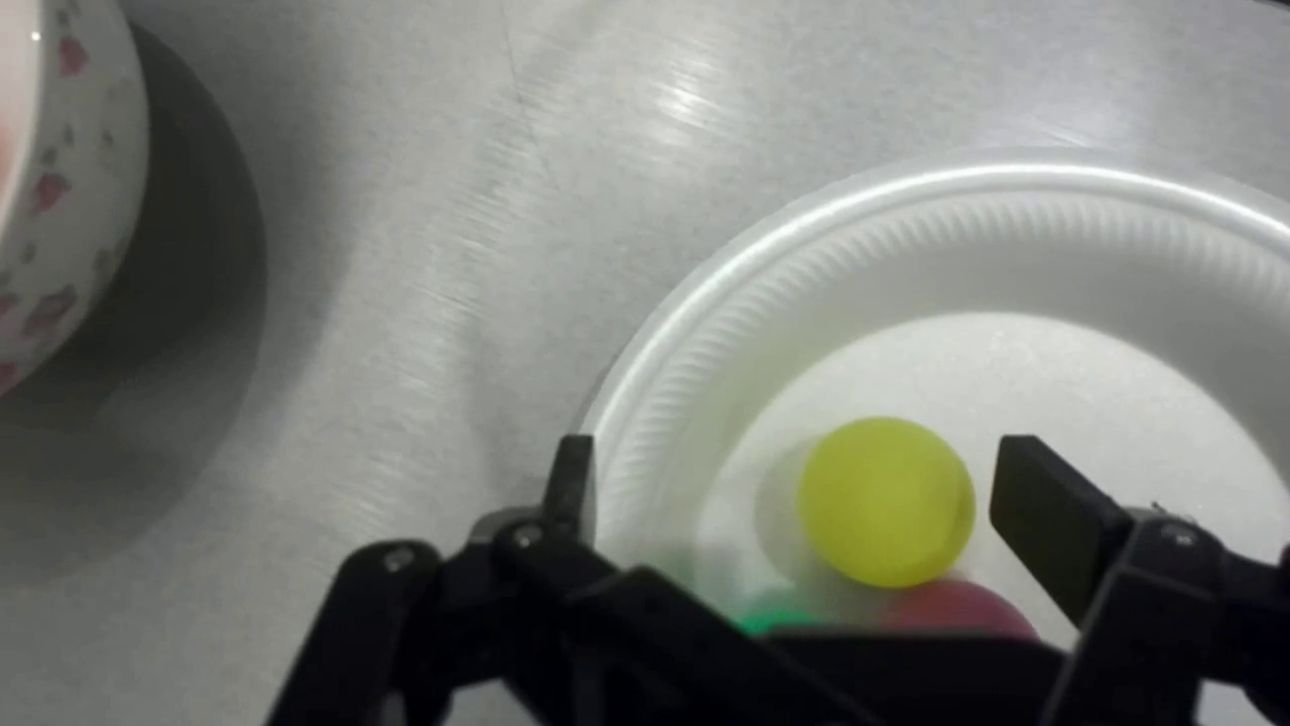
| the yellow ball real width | 3.8 cm |
